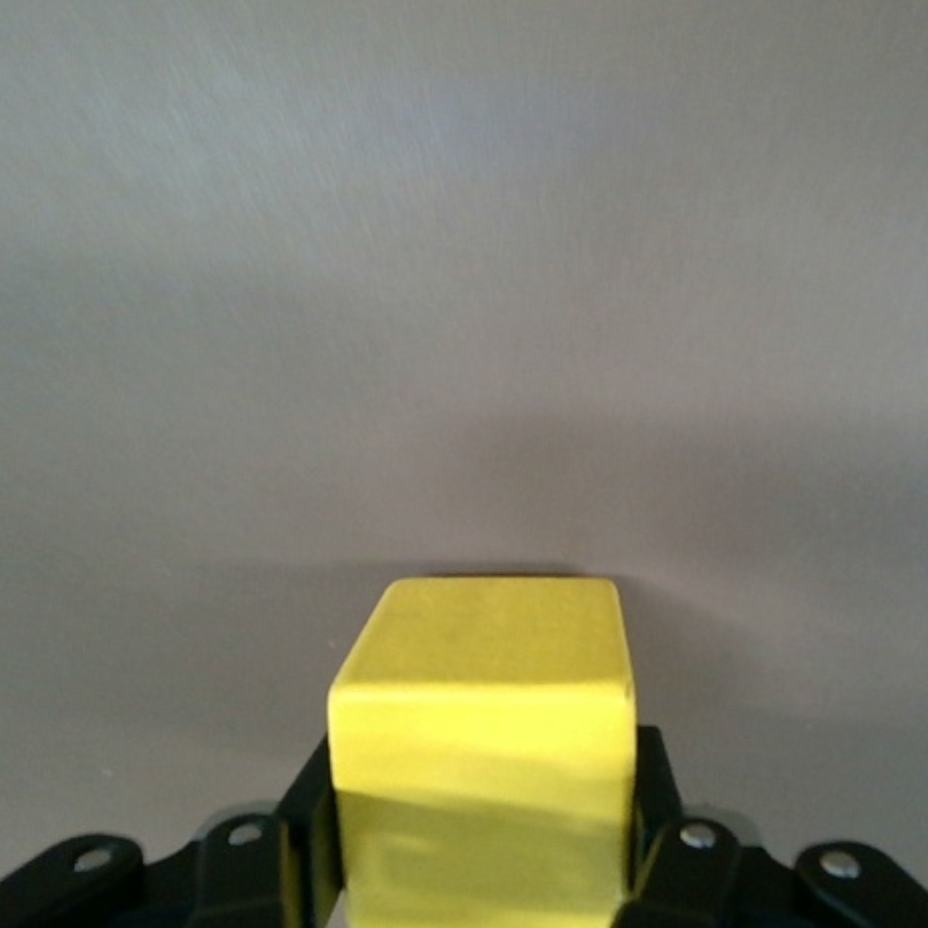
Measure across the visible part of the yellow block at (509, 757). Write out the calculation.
Actual size ≈ 5.0 cm
Edge pixels: (333, 757), (633, 757)
Size in the image = 633 - 333 = 300 px
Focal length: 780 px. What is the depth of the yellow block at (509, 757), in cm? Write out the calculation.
Depth = focal length · actual size / size in the image = 780 · 5.0 / 300 = 13.0 cm
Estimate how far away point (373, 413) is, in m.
0.17
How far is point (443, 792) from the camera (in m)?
0.13
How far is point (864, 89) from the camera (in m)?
0.15
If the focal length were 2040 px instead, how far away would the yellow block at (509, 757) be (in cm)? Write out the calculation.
Depth = focal length · actual size / size in the image = 2040 · 5.0 / 300 = 34.0 cm
